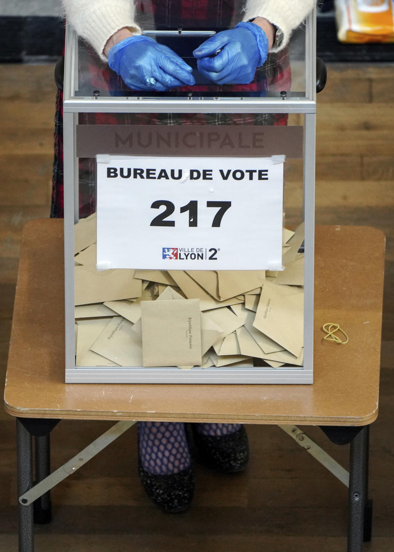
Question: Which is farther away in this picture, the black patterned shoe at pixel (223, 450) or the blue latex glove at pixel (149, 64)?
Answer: black patterned shoe

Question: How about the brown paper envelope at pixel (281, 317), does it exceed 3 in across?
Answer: yep

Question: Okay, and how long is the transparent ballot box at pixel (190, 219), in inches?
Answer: 21.9

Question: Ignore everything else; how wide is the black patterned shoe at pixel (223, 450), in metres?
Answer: 0.081

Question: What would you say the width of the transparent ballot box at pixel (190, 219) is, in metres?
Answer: 0.385

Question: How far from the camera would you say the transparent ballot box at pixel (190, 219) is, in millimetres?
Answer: 1867

